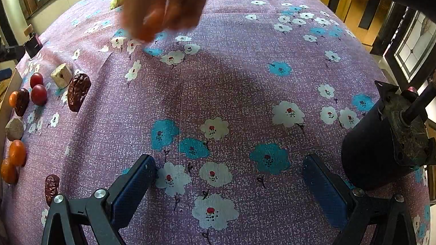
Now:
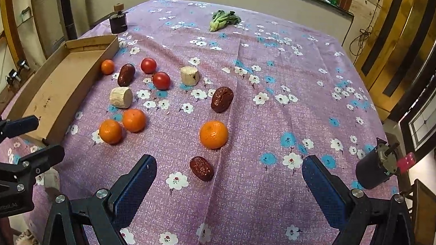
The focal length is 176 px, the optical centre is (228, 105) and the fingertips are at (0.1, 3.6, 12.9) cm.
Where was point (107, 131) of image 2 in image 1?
[3, 172]
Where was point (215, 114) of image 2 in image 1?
[75, 117]
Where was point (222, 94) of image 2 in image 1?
[73, 86]
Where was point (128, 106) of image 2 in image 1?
[18, 137]
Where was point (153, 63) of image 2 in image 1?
[38, 77]
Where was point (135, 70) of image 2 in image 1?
[28, 92]
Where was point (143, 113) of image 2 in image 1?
[23, 142]
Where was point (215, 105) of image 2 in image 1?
[71, 104]
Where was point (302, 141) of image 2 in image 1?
[201, 128]
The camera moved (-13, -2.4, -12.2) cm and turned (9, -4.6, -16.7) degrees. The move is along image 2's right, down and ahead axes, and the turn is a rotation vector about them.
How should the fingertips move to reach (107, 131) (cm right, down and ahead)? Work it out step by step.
Same point in image 1: (3, 172)
Lens distortion: too large to triangulate
Estimated depth ~ 18.6 cm
Right of the camera ~ -15.7 cm
Down from the camera ~ 3.4 cm
Offset = (right, down, depth) - fingertips = (-15.7, 3.4, 18.6) - (0.1, 3.6, 12.9) = (-15.8, -0.2, 5.7) cm
If I closed now, would that point be between the fingertips? no
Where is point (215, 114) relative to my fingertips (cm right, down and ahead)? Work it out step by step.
Same point in image 1: (75, 117)
Lens distortion: too large to triangulate
Estimated depth ~ 26.5 cm
Right of the camera = (x - centre x) * depth / focal length = (215 - 228) * 26.5 / 176 = -2.0 cm
Down from the camera = (y - centre y) * depth / focal length = (114 - 105) * 26.5 / 176 = 1.4 cm
Offset = (right, down, depth) - fingertips = (-2.0, 1.4, 26.5) - (0.1, 3.6, 12.9) = (-2.1, -2.2, 13.6) cm
If I closed now, would that point be between the fingertips? no
